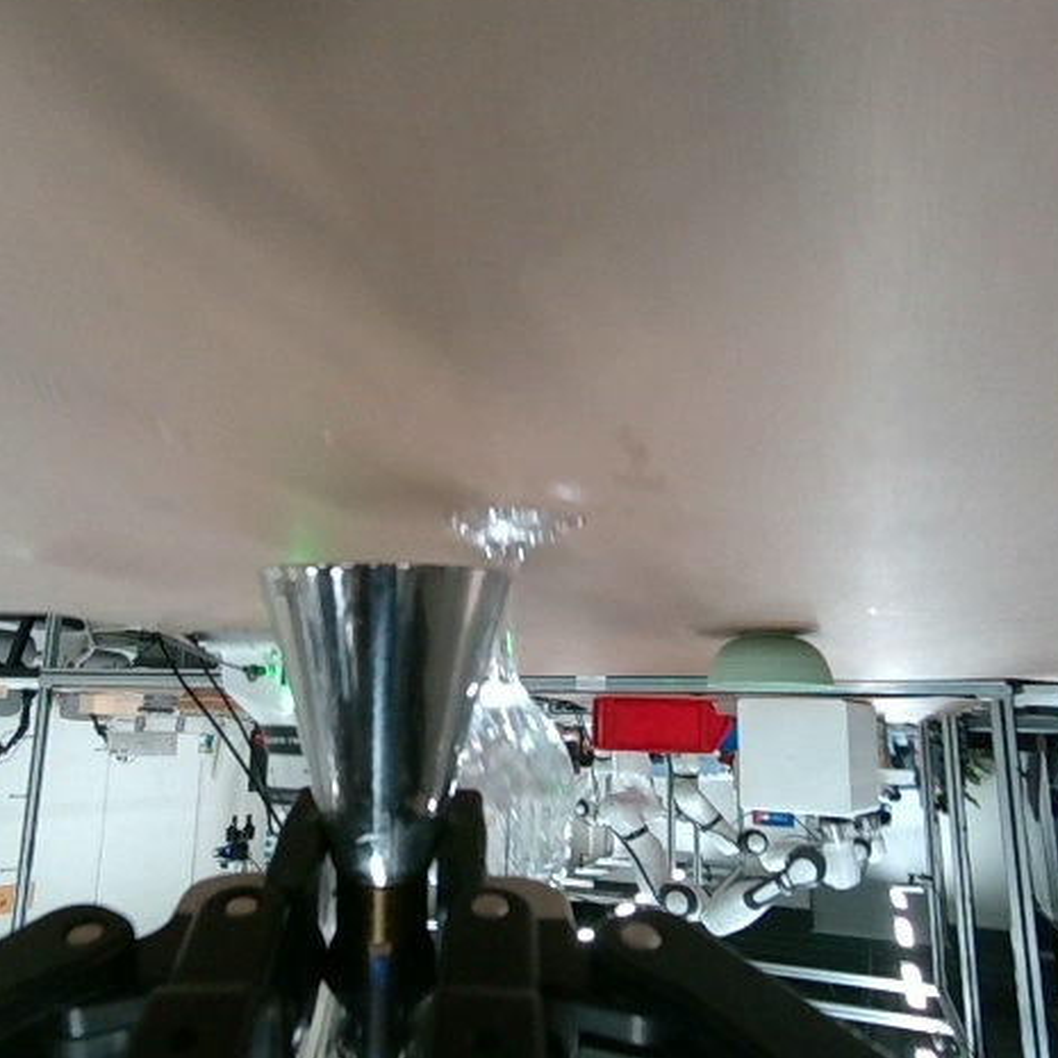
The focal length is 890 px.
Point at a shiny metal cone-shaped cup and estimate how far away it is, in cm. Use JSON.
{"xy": [385, 642], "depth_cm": 12.6}
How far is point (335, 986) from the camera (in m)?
0.132
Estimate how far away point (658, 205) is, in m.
0.191
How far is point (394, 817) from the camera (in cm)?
13.0
